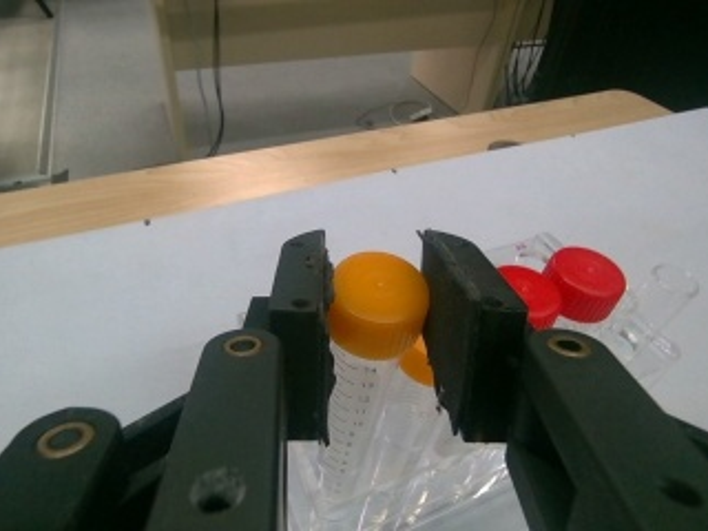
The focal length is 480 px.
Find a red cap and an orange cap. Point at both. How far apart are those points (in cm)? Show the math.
Red cap: at (587, 277), depth ≈ 13.2 cm
Orange cap: at (379, 308), depth ≈ 9.7 cm
Gap across the image ≈ 6.1 cm
Depth gap = 13.2 - 9.7 = 3.5 cm
Distance = √(gap across the image² + depth gap²) = √(6.1² + 3.5²) = 7.0 cm
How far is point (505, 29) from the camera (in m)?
1.601
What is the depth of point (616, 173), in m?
0.418
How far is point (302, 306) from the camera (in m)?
0.081
